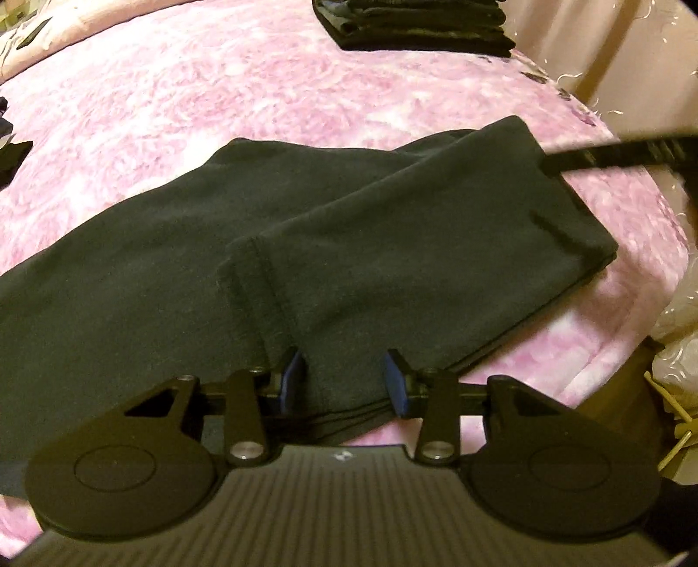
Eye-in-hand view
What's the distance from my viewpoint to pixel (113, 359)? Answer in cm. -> It's roughly 15.1 cm from the lens.
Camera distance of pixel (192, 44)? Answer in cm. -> Looks like 41.6 cm.
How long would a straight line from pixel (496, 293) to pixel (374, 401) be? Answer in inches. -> About 3.6 in.
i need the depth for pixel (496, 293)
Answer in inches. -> Close to 6.8 in.
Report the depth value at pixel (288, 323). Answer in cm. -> It's roughly 16.6 cm from the lens.
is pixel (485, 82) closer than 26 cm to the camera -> No
